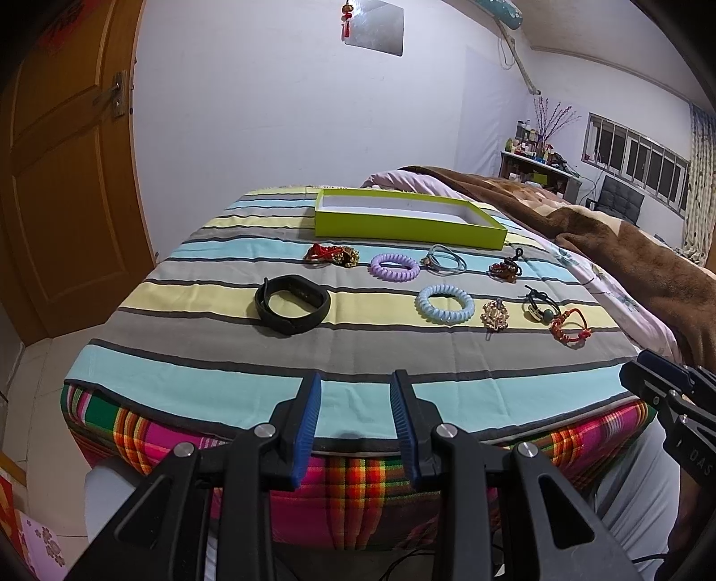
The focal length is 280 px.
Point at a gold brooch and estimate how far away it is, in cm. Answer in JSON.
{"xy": [494, 313], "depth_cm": 23.8}
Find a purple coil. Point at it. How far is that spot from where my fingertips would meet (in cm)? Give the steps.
Where the fingertips would meet: at (352, 378), depth ≈ 13.1 cm
Purple coil: at (394, 267), depth ≈ 29.8 cm
Forward = object depth - fingertip depth = 29.8 - 13.1 = 16.7 cm
Right of the fingertips ≈ 4.5 cm
Down from the fingertips ≈ -7.9 cm
Distance = √(forward² + right² + down²) = √(16.7² + 4.5² + (-7.9)²) = 19.0 cm
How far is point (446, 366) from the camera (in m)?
0.183
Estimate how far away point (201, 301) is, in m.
0.224
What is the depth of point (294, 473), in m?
0.066
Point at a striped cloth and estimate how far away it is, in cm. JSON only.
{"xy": [188, 322], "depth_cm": 20.1}
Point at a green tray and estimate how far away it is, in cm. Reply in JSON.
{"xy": [410, 230], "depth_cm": 34.6}
